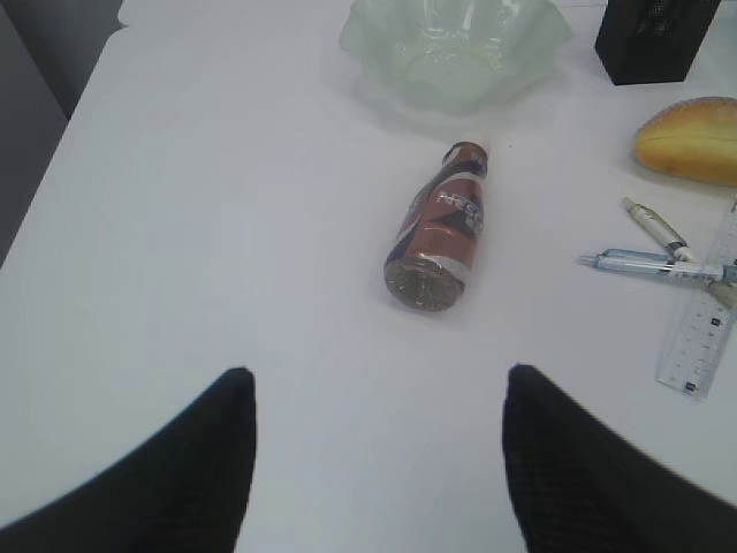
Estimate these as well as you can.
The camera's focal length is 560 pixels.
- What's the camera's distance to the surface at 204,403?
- 100 millimeters
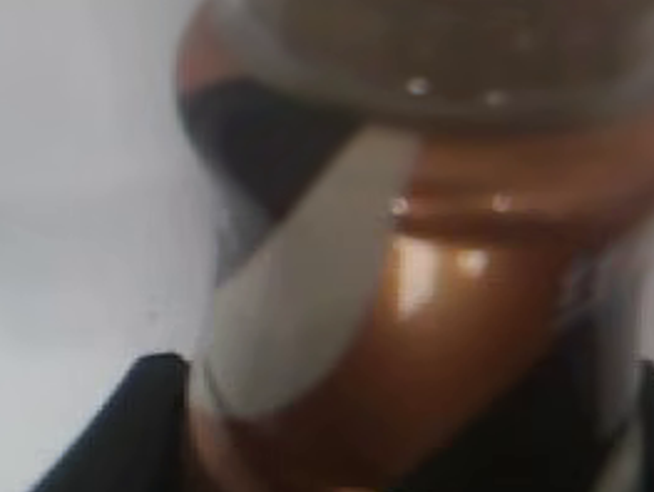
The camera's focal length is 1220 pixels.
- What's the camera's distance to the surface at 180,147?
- 123 millimeters
